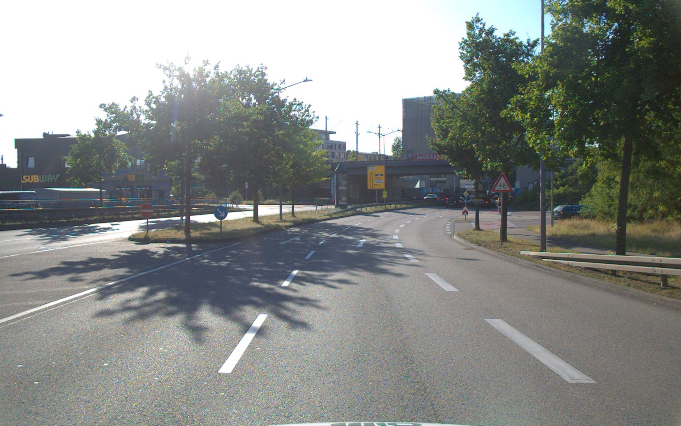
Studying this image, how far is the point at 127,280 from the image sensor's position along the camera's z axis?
11.3 metres

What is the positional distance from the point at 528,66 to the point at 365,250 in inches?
378

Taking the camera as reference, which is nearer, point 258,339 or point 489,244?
point 258,339

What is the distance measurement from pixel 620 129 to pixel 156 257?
41.1 feet

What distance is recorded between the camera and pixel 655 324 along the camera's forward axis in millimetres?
7938

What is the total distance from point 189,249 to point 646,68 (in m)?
14.3

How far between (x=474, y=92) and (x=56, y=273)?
1667cm

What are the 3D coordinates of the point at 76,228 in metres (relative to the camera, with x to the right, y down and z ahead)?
(-14.10, 0.93, 29.97)

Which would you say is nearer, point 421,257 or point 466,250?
point 421,257

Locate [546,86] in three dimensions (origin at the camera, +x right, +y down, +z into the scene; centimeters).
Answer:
(458, -267, 1310)

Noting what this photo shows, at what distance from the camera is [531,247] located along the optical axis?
21168 mm

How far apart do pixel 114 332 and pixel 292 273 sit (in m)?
6.73

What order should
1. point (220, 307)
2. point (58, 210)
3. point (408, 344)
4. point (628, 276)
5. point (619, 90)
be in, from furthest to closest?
point (58, 210) → point (619, 90) → point (628, 276) → point (220, 307) → point (408, 344)

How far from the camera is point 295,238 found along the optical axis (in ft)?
86.3

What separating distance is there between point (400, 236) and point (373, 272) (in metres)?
16.3

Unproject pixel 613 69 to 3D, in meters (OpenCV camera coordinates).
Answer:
(5.84, -2.92, 12.50)

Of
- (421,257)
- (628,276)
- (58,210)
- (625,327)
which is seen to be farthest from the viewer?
(58,210)

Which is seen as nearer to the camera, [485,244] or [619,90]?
[619,90]

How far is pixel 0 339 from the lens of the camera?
6.48 meters

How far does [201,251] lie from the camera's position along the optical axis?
61.4ft

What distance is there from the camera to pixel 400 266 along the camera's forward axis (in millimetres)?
15643

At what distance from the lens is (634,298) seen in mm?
10443

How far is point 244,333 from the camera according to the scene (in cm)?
699
